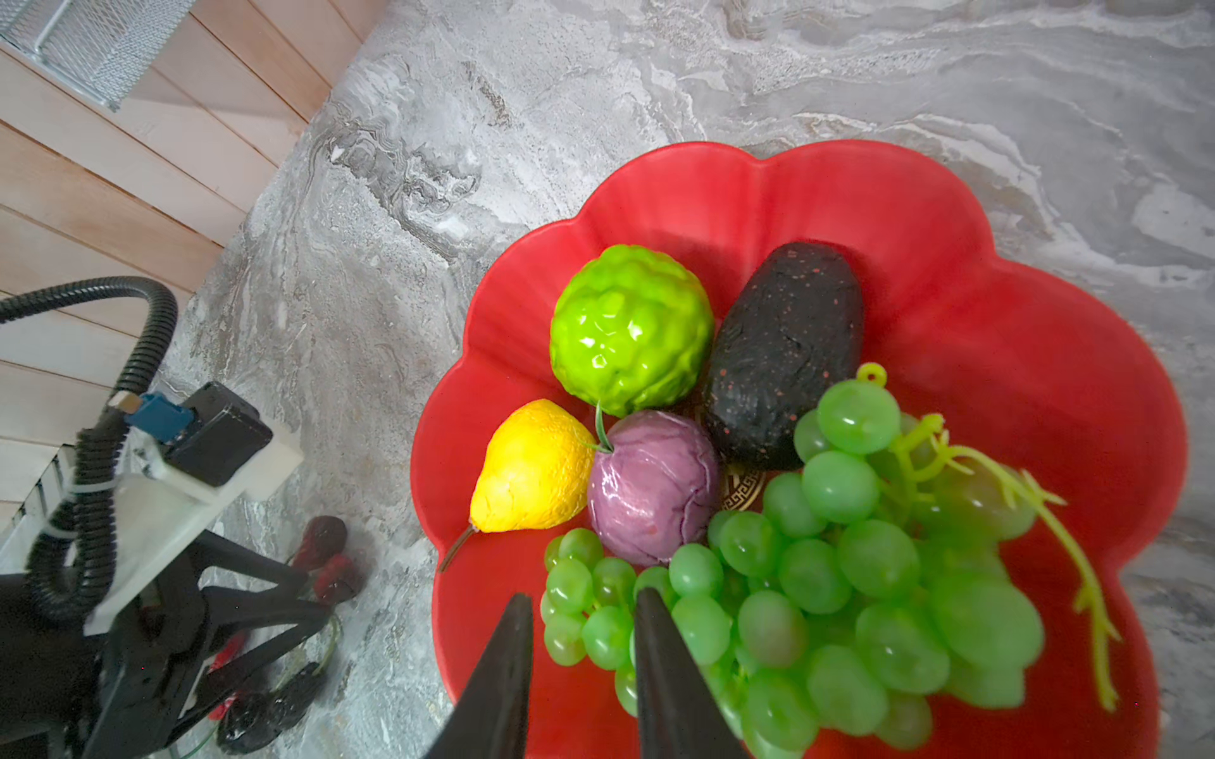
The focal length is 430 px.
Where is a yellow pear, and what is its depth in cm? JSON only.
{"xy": [531, 469], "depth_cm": 17.6}
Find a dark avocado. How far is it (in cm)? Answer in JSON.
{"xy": [786, 353], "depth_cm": 14.6}
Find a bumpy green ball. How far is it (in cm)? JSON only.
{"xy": [631, 337], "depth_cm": 15.7}
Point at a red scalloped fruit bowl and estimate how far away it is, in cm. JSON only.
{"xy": [722, 172], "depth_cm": 19.2}
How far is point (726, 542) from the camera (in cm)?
13.5
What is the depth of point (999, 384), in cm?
14.1
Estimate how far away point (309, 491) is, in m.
0.30
